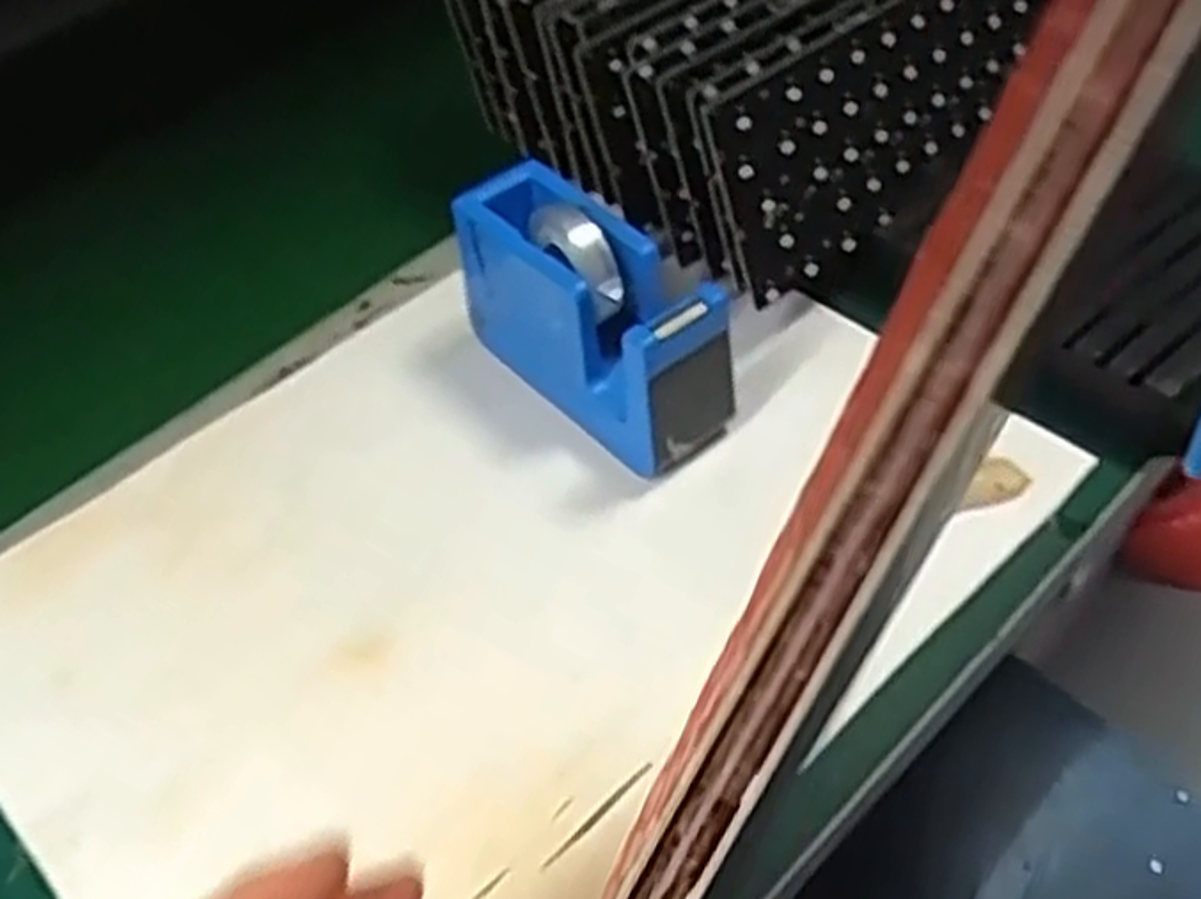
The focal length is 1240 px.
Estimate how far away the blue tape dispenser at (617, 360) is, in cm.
51.9
